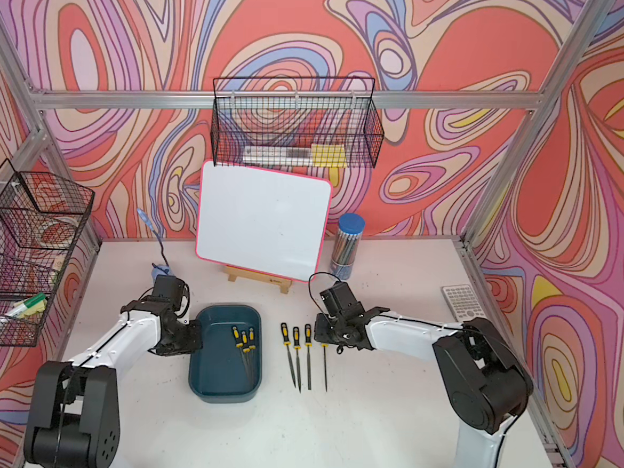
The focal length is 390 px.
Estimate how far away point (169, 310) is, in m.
0.695
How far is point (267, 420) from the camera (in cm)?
87.9
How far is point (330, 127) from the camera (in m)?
0.987
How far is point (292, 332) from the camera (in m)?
1.005
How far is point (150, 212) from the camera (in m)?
1.185
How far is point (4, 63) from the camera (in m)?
0.821
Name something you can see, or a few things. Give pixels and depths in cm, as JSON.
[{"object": "file tool one", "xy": [287, 342], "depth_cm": 99.0}, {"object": "file tool two", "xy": [296, 335], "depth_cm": 99.9}, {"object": "file tool three", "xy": [307, 327], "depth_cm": 101.2}, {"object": "file tool five", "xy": [250, 331], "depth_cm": 100.1}, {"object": "teal plastic storage box", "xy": [220, 372], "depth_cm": 92.2}, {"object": "file tool seven", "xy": [244, 338], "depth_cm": 98.6}]
